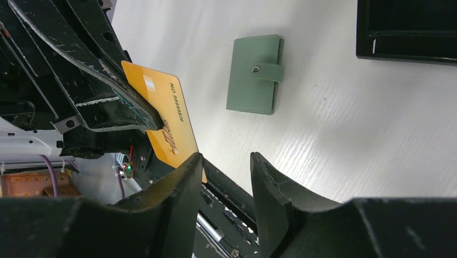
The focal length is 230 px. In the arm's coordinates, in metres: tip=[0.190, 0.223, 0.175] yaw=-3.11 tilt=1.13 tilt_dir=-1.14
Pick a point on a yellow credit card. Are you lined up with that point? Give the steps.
Yellow credit card: at (156, 84)
Where the gripper would land if it went straight down: (316, 154)
Gap right in the picture ≈ -0.013 m
Gap up in the picture ≈ 0.040 m
Picture right, in the arm's axes = (cos(yaw), sin(yaw)) = (cos(-3.11), sin(-3.11)) = (-1.000, -0.032)
Picture up, in the arm's axes = (-sin(yaw), cos(yaw)) = (0.032, -1.000)
Move = gap right · picture right + gap up · picture up = -0.013 · (-1.000, -0.032) + 0.040 · (0.032, -1.000) = (0.014, -0.040) m
New position = tip + move = (0.190, 0.223) + (0.014, -0.040) = (0.204, 0.183) m
Length of the move = √(0.014² + (-0.040)²) = 0.042 m
Lined up (within 0.02 m)? 0.042 ≥ 0.02, so no
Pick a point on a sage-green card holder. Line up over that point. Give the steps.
Sage-green card holder: at (256, 70)
Where the gripper would land if it went straight down: (316, 154)
Gap right in the picture ≈ -0.065 m
Gap up in the picture ≈ 0.110 m
Picture right, in the arm's axes = (cos(yaw), sin(yaw)) = (cos(-3.11), sin(-3.11)) = (-1.000, -0.032)
Picture up, in the arm's axes = (-sin(yaw), cos(yaw)) = (0.032, -1.000)
Move = gap right · picture right + gap up · picture up = -0.065 · (-1.000, -0.032) + 0.110 · (0.032, -1.000) = (0.069, -0.108) m
New position = tip + move = (0.190, 0.223) + (0.069, -0.108) = (0.259, 0.115) m
Length of the move = √(0.069² + (-0.108)²) = 0.128 m
Lined up before the move (within 0.02 m)? 0.128 ≥ 0.02, so no
